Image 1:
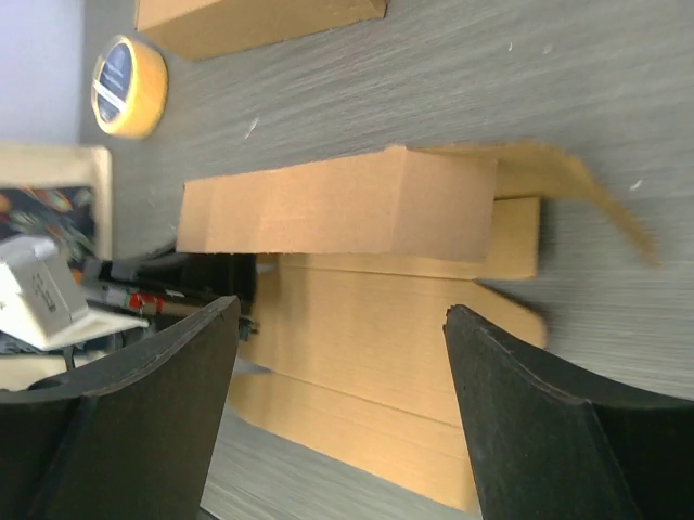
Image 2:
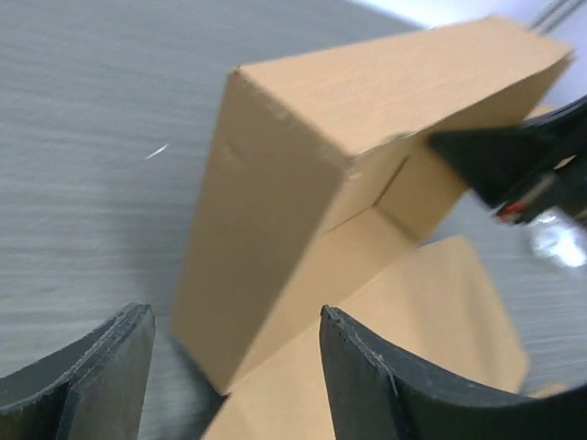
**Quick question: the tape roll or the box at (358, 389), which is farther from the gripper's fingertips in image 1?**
tape roll

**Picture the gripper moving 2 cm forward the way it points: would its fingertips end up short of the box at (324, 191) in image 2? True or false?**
True.

